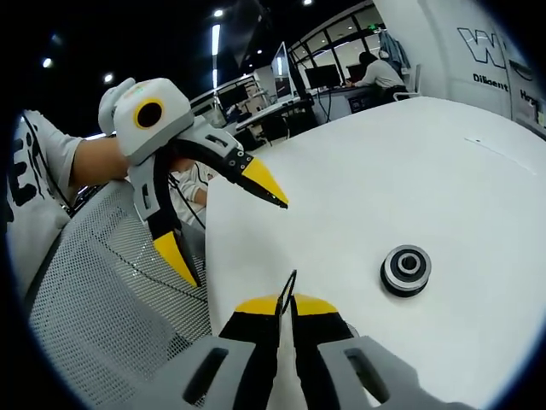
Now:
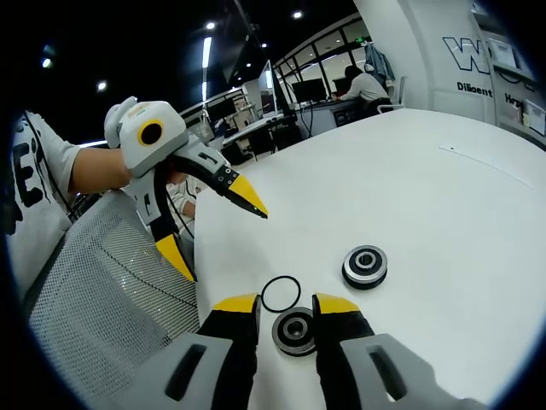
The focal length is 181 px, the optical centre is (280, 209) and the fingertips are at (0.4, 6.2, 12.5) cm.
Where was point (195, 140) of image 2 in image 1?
[202, 121]
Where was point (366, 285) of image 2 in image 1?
[408, 293]
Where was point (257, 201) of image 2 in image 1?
[275, 188]
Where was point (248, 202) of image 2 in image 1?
[265, 190]
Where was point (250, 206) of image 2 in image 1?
[267, 194]
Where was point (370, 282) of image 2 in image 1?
[413, 289]
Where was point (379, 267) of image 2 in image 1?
[423, 273]
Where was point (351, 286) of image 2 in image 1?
[391, 293]
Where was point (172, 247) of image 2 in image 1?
[172, 246]
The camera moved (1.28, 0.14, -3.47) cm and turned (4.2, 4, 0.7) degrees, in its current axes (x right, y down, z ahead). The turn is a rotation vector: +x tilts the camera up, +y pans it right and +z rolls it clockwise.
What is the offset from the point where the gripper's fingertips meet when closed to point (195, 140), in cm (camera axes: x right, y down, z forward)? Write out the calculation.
Match in image 1: (202, 121)
Lens distortion: too large to triangulate
Depth ~ 18.3 cm
Right of the camera ~ -9.9 cm
Down from the camera ~ -8.1 cm
Offset = (right, down, depth) - fingertips = (-9.9, -8.1, 18.3) - (0.4, 6.2, 12.5) = (-10.3, -14.3, 5.8) cm
Is that point where the fingertips would close? no
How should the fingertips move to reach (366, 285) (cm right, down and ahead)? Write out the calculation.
Match in image 1: (408, 293)
Lens distortion: too large to triangulate
Depth ~ 13.5 cm
Right of the camera ~ 7.4 cm
Down from the camera ~ 6.6 cm
Offset = (right, down, depth) - fingertips = (7.4, 6.6, 13.5) - (0.4, 6.2, 12.5) = (7.0, 0.4, 1.0) cm
Is that point where the fingertips would close? no
